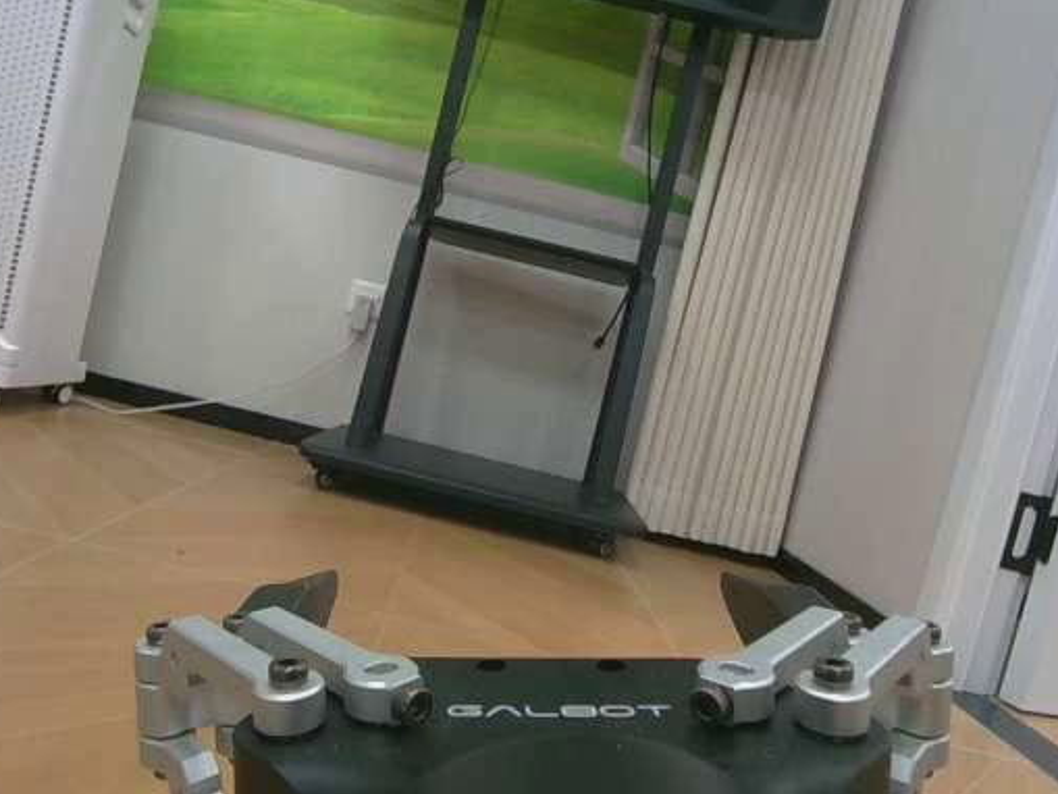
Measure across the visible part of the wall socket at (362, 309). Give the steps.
True size ≈ 13.6 cm
Edges: (356, 334), (369, 281)
Size in the image = √((369 − 356)² + (334 − 281)²) = 55 px
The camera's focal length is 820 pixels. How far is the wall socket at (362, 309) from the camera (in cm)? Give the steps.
Depth = focal length × true size ÷ size in the image = 820 × 13.6 ÷ 55 = 202.8 cm
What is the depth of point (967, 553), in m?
1.269
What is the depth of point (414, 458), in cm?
172.8
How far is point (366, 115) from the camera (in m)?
1.976
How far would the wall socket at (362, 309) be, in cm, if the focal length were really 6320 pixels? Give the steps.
Depth = focal length × true size ÷ size in the image = 6320 × 13.6 ÷ 55 = 1562.8 cm
